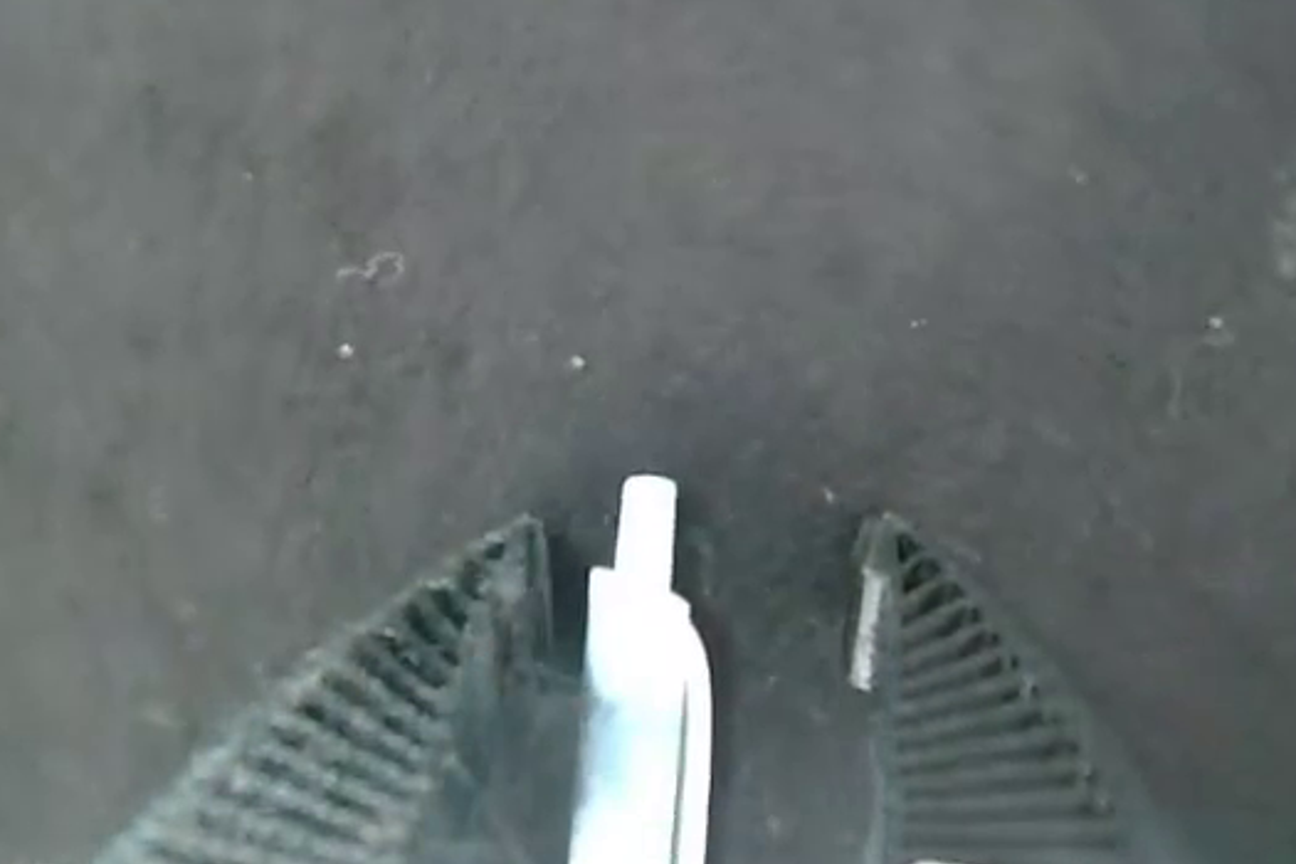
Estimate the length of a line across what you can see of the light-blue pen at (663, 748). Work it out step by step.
True size ≈ 1.4 cm
Edge pixels: (584, 742), (710, 752)
Size in the image = √((710 - 584)² + (752 - 742)²) = 126 px
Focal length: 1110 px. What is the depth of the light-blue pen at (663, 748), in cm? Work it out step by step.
Distance = focal length × true size / size in the image = 1110 × 1.4 / 126 = 12.3 cm
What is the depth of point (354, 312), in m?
0.12
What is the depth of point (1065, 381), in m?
0.12
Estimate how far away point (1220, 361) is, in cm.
11.8
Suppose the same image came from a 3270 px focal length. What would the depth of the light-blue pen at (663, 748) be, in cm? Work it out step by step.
Distance = focal length × true size / size in the image = 3270 × 1.4 / 126 = 36.3 cm
